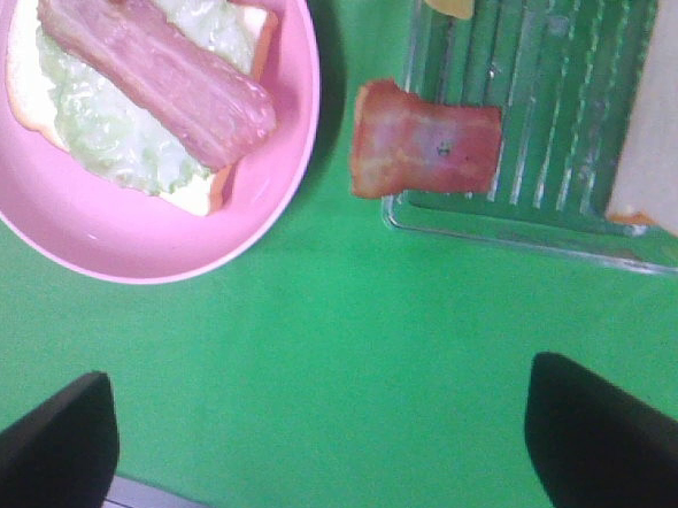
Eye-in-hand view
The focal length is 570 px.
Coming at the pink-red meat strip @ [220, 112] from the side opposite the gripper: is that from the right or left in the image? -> Left.
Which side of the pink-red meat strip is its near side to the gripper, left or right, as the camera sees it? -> Right.
